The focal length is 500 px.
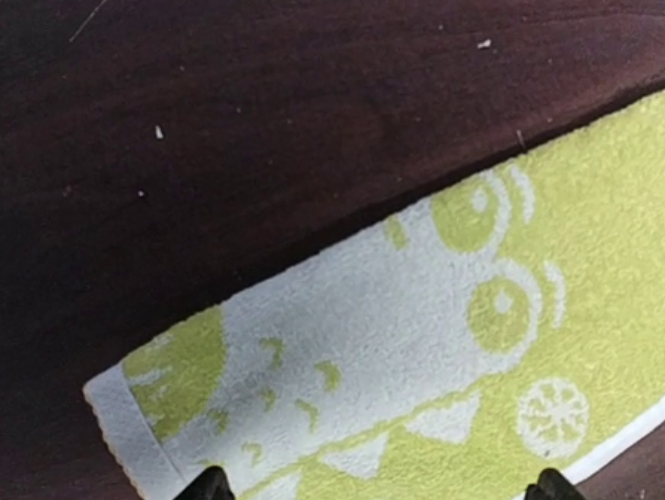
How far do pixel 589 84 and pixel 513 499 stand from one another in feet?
0.535

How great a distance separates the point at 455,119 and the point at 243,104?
0.074 meters

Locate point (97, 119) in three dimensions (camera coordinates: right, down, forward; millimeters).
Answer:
(-84, -45, 161)

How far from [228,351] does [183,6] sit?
0.403 feet

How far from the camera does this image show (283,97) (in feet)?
0.542

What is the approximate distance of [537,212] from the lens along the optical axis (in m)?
0.161

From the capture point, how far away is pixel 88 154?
161 millimetres

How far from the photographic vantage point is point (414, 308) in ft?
0.520

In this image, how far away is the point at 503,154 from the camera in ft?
0.557

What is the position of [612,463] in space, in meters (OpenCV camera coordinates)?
(0.113, 0.089, 0.171)

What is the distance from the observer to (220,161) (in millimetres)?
164

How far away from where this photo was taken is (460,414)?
6.35 inches

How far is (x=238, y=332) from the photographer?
159mm

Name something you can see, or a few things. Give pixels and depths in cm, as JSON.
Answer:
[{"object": "cloth", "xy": [601, 298], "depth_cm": 16.4}]

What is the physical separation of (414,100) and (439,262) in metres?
0.058
